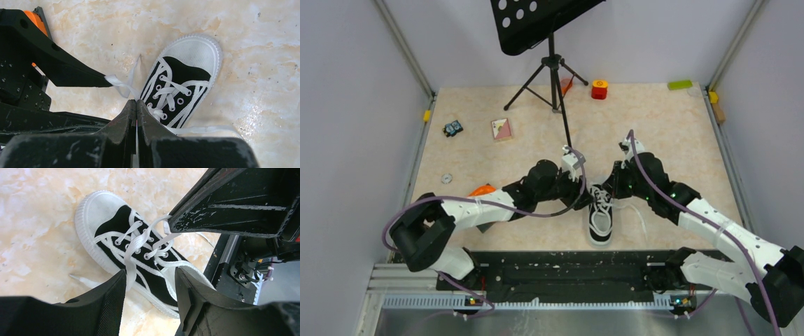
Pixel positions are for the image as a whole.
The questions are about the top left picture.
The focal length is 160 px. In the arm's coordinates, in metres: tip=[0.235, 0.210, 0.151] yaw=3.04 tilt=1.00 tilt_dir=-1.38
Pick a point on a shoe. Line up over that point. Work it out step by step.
Shoe: at (186, 73)
Where the gripper would land: (160, 99)
Offset right in the image: about 0.033 m
Offset up in the image: about 0.034 m
Image right, in the arm's axes = (cos(yaw), sin(yaw)) = (cos(3.04), sin(3.04)) = (-0.995, 0.101)
Image up, in the arm's axes = (-sin(yaw), cos(yaw)) = (-0.101, -0.995)
Move = offset right * image right + offset up * image up = 0.033 * (-0.995, 0.101) + 0.034 * (-0.101, -0.995) = (-0.036, -0.030) m
New position = tip + move = (0.235, 0.210) + (-0.036, -0.030) = (0.199, 0.180) m
Distance to move = sqrt((-0.036)^2 + (-0.030)^2) = 0.047 m
Already lined up (within 0.02 m)? 0.047 >= 0.02, so no
